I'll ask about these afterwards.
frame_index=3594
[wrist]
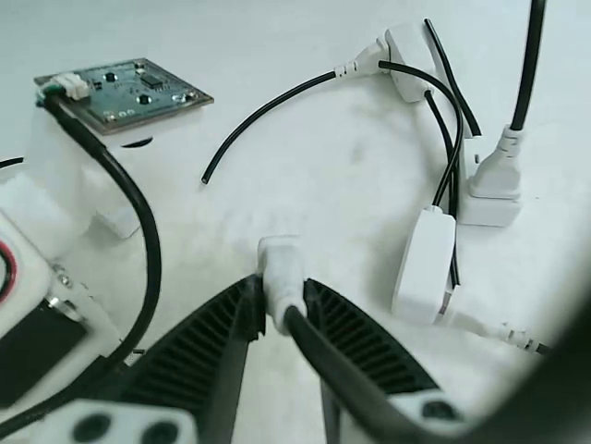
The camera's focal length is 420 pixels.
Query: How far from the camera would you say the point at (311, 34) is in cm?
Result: 33.1 centimeters
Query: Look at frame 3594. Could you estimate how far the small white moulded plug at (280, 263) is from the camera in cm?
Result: 13.5 centimeters
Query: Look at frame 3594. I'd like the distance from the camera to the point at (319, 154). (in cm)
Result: 27.1 centimeters
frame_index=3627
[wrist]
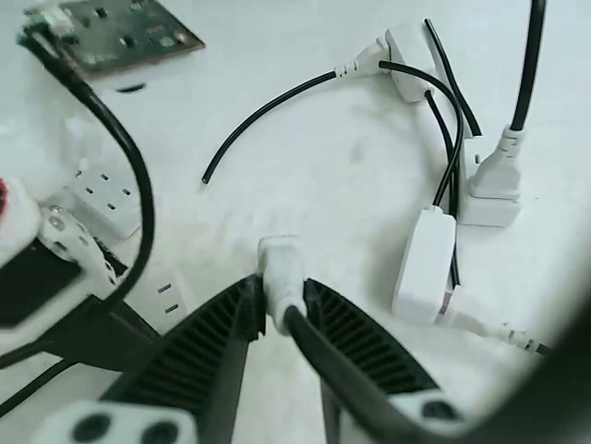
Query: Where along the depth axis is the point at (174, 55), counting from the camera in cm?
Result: 33.9 centimeters
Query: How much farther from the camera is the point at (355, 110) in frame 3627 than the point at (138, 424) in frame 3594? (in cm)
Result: 21.4 centimeters
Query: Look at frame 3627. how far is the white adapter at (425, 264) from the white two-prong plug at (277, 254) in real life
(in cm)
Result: 9.1 centimeters
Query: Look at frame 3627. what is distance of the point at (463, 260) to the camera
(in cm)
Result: 22.1 centimeters
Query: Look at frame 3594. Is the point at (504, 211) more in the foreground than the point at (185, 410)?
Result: no
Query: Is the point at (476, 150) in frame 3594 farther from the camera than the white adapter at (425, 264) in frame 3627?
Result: yes
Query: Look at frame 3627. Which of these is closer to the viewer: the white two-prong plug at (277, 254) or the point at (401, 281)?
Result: the white two-prong plug at (277, 254)
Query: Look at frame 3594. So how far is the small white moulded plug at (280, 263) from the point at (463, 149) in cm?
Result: 15.5 centimeters
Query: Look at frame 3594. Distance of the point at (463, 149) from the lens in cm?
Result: 23.9 centimeters
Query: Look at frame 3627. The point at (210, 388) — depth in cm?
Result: 8.4 centimeters
